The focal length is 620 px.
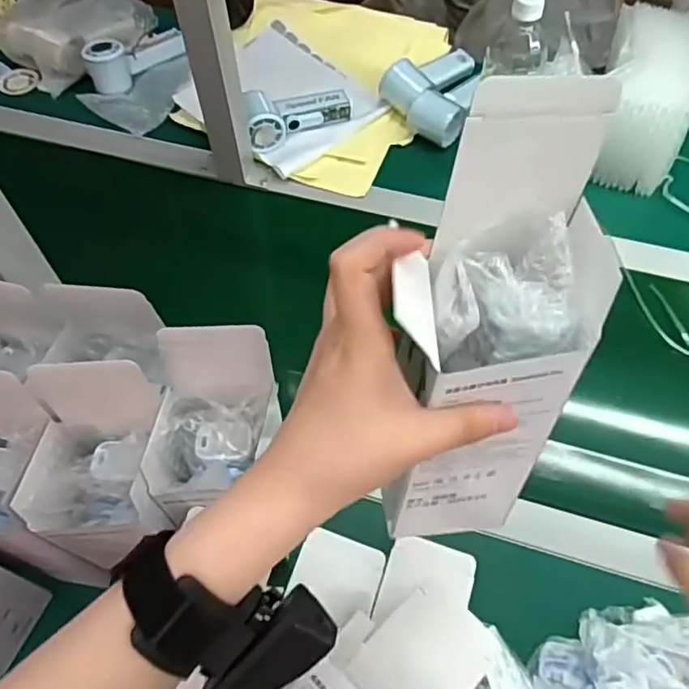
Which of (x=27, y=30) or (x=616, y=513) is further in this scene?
(x=27, y=30)

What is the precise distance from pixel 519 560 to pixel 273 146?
0.569m

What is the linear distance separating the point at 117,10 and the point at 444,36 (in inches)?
20.11

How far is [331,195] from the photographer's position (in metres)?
0.796

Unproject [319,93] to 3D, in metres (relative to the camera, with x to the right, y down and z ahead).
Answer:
(-0.033, -0.332, 0.815)

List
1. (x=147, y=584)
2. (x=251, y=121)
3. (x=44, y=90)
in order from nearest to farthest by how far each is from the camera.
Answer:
(x=147, y=584), (x=251, y=121), (x=44, y=90)

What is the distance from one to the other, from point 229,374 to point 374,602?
9.06 inches

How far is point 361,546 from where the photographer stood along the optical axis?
509 mm

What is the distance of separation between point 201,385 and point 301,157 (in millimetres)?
460

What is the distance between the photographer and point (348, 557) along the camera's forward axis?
19.90 inches

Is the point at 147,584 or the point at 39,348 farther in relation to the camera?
the point at 39,348

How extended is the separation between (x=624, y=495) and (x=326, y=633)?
15.40 inches

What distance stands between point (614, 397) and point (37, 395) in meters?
1.017

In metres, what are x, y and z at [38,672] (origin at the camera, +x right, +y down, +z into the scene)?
(-0.121, 0.130, 0.244)

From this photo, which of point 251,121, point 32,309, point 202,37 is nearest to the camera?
point 32,309

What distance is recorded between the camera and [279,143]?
0.794m

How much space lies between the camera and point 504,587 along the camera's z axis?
1.779 feet

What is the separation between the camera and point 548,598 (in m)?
0.533

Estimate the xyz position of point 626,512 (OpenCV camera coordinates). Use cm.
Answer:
(25.4, 15.2, 55.6)

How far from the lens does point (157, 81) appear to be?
34.78 inches

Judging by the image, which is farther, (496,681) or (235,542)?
(496,681)

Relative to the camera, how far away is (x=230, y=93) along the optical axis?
683mm

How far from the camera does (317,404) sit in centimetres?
25.6
